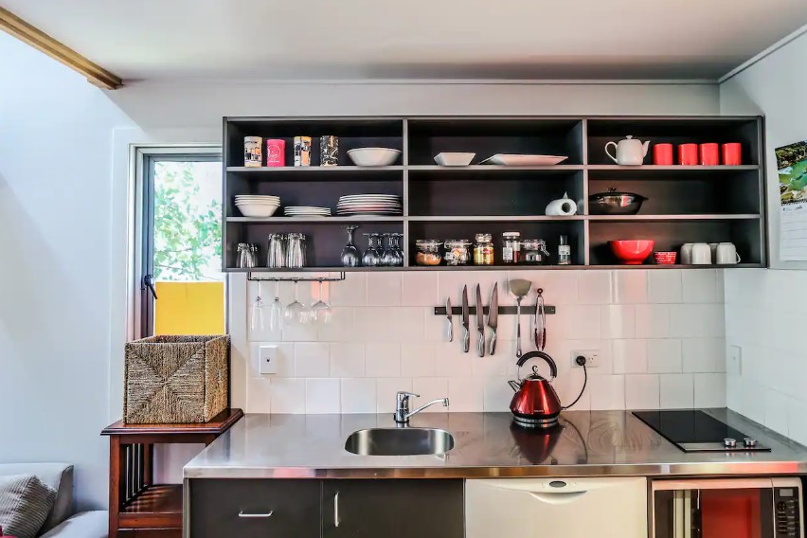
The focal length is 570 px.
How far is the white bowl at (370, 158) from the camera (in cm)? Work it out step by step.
Edge pixels: (346, 152), (400, 152)
Physical size parallel to the image plane: about 21.2 cm
Size in pixels = 400 - 346 = 54 px
Depth = focal length * physical size / size in pixels = 570 * 21.2 / 54 = 223.8 cm
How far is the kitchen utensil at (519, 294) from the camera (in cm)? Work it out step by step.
Edge pixels: (527, 279), (516, 357)
Physical size parallel to the image plane: about 34.0 cm
Size in pixels = sqrt((527 - 516)^2 + (357 - 279)^2) = 79 px
Depth = focal length * physical size / size in pixels = 570 * 34.0 / 79 = 245.3 cm
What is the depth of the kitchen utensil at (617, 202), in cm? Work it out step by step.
Edge pixels: (588, 198), (646, 199)
Physical size parallel to the image plane: about 23.0 cm
Size in pixels = sqrt((646 - 588)^2 + (199 - 198)^2) = 58 px
Depth = focal length * physical size / size in pixels = 570 * 23.0 / 58 = 226.0 cm
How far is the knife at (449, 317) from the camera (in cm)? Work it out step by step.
Edge pixels: (448, 297), (450, 342)
Physical size parallel to the image plane: about 19.4 cm
Size in pixels = sqrt((450 - 448)^2 + (342 - 297)^2) = 45 px
Depth = focal length * physical size / size in pixels = 570 * 19.4 / 45 = 245.7 cm
